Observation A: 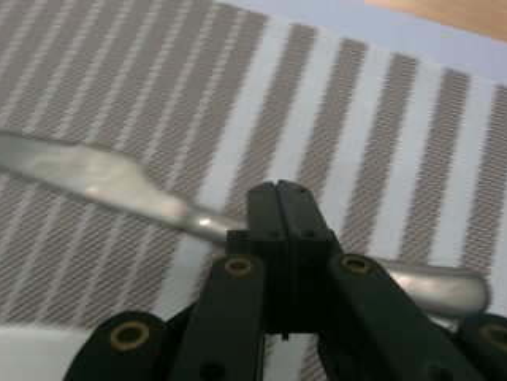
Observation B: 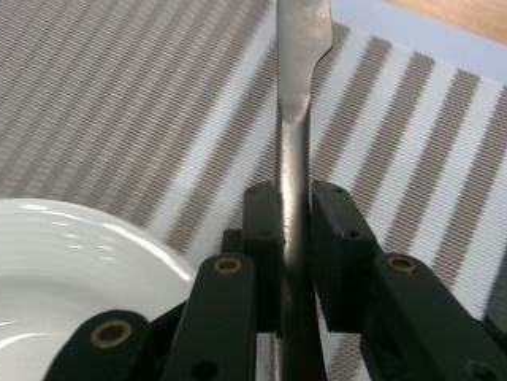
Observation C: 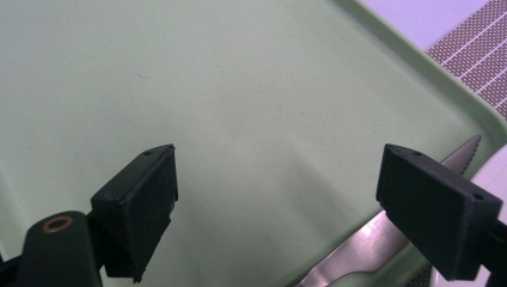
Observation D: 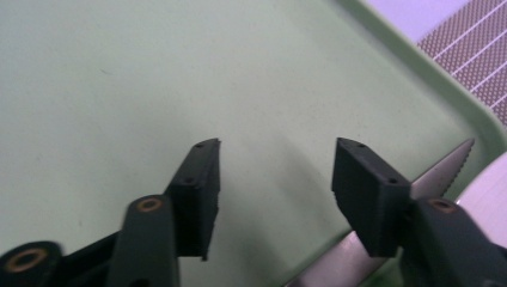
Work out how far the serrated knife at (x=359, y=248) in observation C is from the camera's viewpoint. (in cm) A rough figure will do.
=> approximately 14 centimeters
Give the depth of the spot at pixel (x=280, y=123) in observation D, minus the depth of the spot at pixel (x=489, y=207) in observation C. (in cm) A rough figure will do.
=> 9 centimeters
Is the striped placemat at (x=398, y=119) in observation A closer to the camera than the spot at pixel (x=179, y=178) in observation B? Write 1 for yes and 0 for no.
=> 1
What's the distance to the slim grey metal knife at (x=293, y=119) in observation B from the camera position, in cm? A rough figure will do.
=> approximately 12 centimeters
